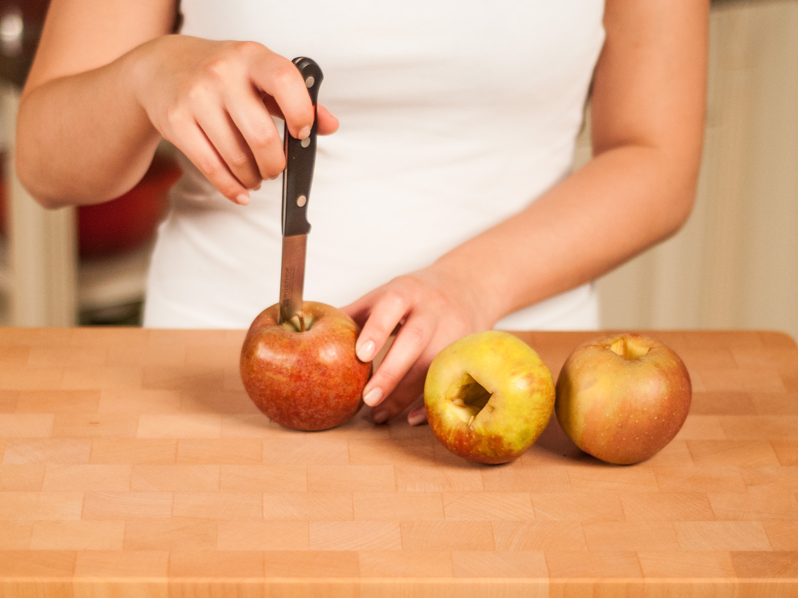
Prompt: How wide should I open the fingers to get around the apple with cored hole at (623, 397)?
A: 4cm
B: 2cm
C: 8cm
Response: C

